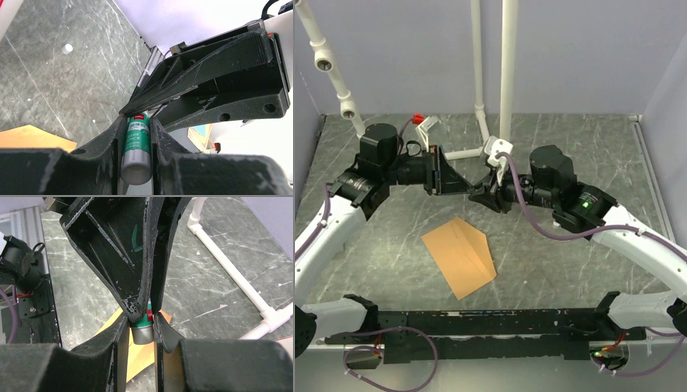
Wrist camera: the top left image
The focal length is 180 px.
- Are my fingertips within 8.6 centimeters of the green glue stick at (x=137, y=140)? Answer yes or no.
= Yes.
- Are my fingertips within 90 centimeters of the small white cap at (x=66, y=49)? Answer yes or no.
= Yes.
